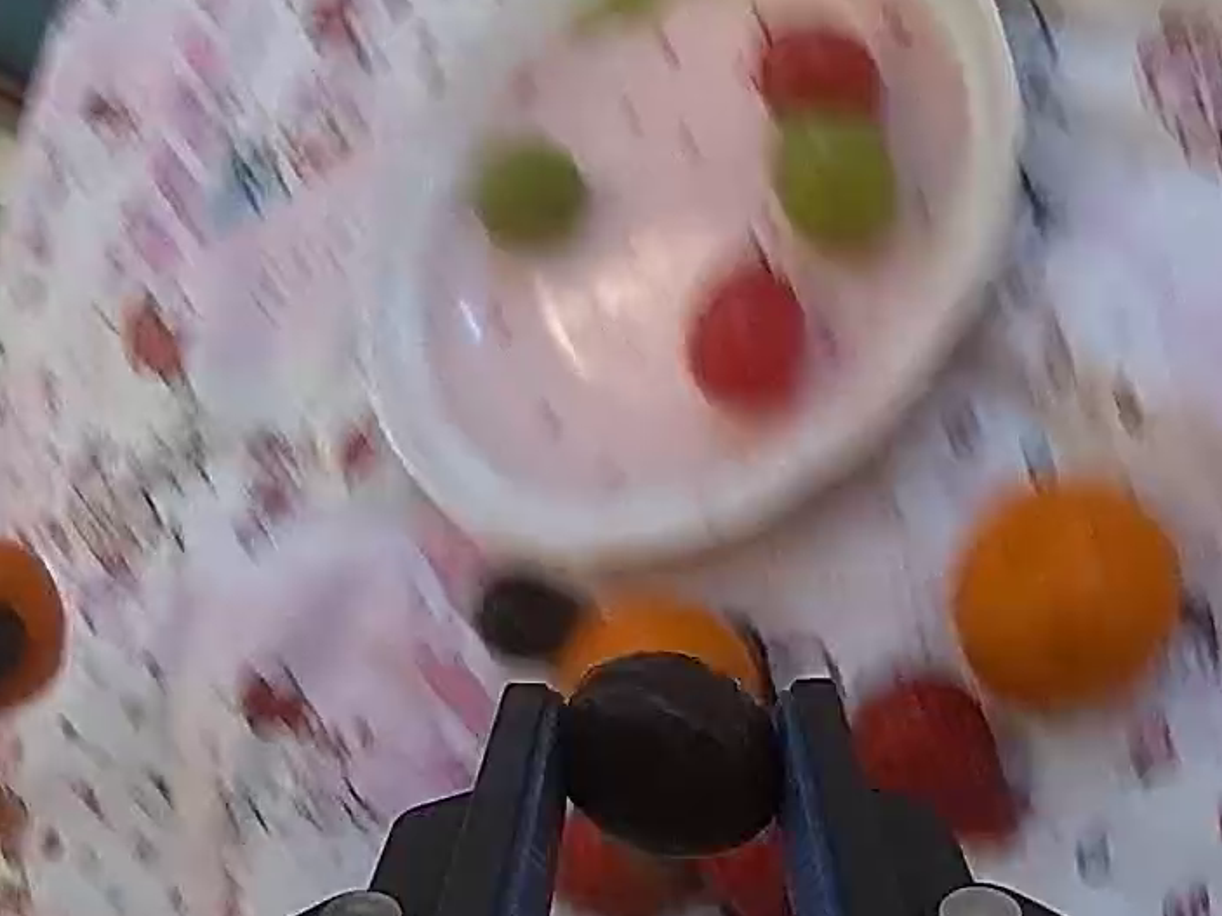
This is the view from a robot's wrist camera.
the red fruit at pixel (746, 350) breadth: 27 mm.
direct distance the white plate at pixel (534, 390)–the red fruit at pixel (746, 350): 79 mm.
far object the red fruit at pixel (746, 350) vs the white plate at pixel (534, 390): The white plate.
